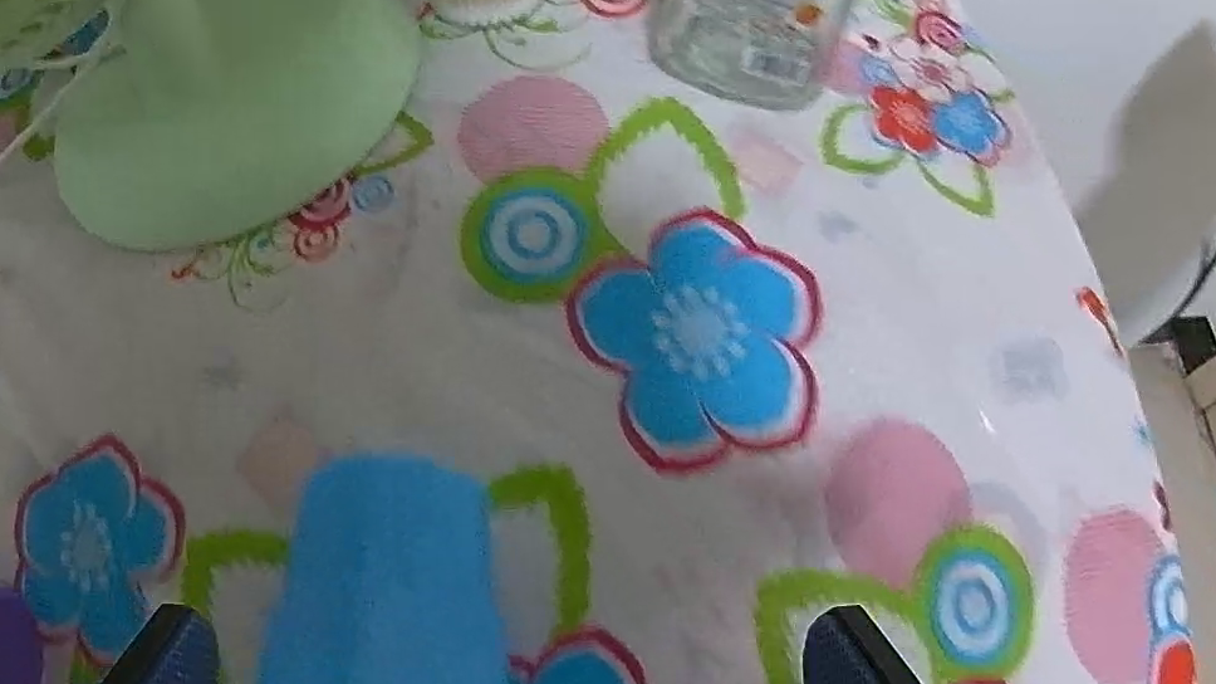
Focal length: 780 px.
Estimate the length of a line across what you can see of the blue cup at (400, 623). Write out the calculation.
Real size ≈ 5.7 cm
Edge pixels: (270, 615), (505, 630)
Apparent size = √((505 − 270)² + (630 − 615)²) = 235 px
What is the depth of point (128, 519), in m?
0.24
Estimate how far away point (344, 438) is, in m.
0.25
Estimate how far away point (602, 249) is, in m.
0.27
